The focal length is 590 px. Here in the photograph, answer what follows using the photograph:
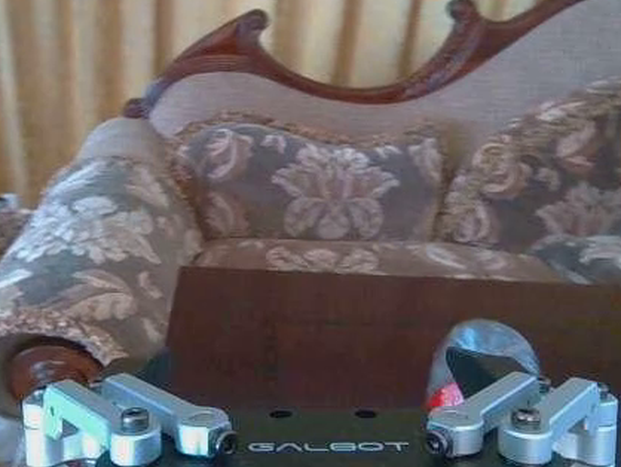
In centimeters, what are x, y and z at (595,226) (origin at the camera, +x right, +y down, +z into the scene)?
(70.9, -1.7, 149.6)

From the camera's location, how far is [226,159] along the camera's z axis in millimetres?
1354

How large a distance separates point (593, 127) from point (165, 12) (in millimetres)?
1391

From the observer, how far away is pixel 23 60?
6.386 feet

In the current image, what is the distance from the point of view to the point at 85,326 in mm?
764

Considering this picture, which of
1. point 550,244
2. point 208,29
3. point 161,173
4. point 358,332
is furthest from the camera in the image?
point 208,29

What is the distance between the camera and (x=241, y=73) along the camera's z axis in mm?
1538

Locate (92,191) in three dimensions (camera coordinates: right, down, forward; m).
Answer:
(-0.426, -0.083, 1.122)

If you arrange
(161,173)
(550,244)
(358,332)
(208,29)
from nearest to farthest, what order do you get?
(358,332) → (161,173) → (550,244) → (208,29)

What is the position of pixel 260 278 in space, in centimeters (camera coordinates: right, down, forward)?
(-4.3, 3.9, 50.1)

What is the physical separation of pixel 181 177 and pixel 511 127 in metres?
0.842

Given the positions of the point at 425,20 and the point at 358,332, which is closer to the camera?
the point at 358,332

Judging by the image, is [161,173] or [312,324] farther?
[161,173]

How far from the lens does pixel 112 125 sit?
1.519 metres

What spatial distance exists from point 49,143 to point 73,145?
8.7cm

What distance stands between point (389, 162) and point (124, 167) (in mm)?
647

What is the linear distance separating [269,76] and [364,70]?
67.9cm

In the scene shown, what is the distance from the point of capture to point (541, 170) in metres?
1.474

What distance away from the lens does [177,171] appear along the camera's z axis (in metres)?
1.365

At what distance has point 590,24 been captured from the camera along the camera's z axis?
1.606 m

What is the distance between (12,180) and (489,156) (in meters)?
1.715

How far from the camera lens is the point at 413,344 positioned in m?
0.444

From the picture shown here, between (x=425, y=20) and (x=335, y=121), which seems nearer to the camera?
(x=335, y=121)
